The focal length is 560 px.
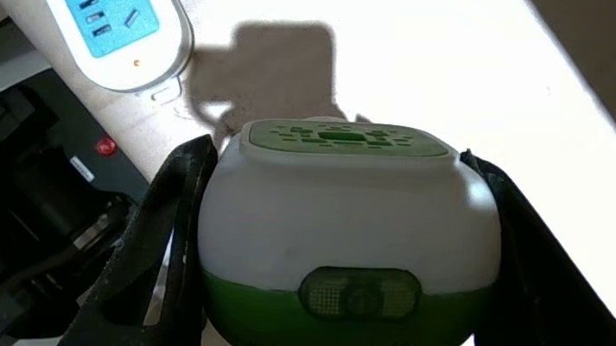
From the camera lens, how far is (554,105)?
0.985 ft

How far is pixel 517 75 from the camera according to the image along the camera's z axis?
298mm

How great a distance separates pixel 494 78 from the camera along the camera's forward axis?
0.298 meters

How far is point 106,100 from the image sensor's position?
298 millimetres

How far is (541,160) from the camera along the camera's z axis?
303mm

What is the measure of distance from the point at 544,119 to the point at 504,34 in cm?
5.0

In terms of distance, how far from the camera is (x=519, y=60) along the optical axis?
0.975ft

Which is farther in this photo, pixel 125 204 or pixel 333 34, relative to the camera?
pixel 125 204

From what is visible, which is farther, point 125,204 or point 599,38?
point 125,204

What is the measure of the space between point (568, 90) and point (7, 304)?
804mm

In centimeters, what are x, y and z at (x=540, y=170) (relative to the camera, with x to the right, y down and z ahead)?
(12.5, -0.1, 30.3)

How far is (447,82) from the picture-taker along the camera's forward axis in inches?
11.69

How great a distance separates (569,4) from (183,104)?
0.210 m

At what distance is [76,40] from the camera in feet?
0.946

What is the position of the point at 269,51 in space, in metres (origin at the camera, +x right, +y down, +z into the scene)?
(-0.020, -0.064, 0.294)

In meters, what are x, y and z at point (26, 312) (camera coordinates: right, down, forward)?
(-0.433, 0.215, 0.828)

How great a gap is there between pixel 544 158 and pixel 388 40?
106 millimetres

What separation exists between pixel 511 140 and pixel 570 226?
0.192 feet

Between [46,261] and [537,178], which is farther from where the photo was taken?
[46,261]

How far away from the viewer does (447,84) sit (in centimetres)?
29.7
